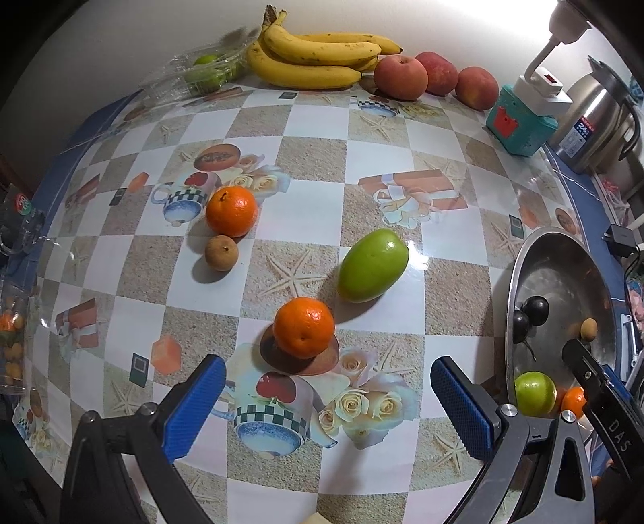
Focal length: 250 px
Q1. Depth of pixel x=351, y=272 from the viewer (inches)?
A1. about 5.9 inches

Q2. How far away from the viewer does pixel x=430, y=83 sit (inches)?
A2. about 9.9 inches

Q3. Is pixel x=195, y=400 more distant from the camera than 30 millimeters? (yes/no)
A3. yes

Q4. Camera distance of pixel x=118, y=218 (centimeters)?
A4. about 19.2 centimeters

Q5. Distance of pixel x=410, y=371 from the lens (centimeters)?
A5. about 15.8 centimeters

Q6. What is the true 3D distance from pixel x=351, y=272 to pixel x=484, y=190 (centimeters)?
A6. about 18.6 centimeters

